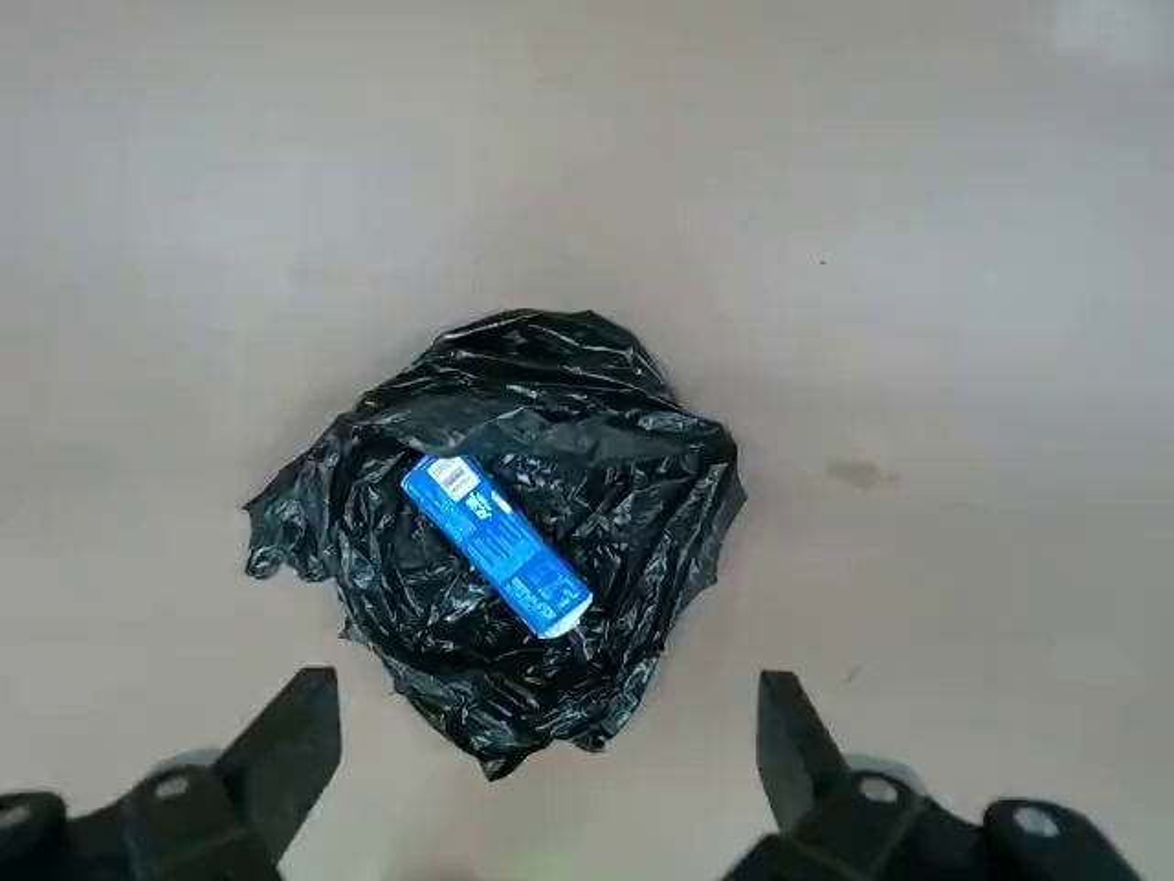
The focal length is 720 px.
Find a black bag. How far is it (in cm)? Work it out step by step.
Pixel: (556, 399)
Endpoints: (389, 669), (651, 359)
Apparent size = √((651 − 389)² + (669 − 359)²) = 406 px
Actual size ≈ 33.5 cm
Distance = focal length × actual size / apparent size = 720 × 33.5 / 406 = 59.4 cm
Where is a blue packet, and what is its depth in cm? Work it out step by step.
Pixel: (454, 494)
Endpoints: (423, 459), (575, 625)
Apparent size = √((575 − 423)² + (625 − 459)²) = 225 px
Actual size ≈ 18.8 cm
Distance = focal length × actual size / apparent size = 720 × 18.8 / 225 = 60.2 cm
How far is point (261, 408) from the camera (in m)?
0.590
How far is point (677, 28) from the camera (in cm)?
56.0
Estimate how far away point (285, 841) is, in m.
0.117
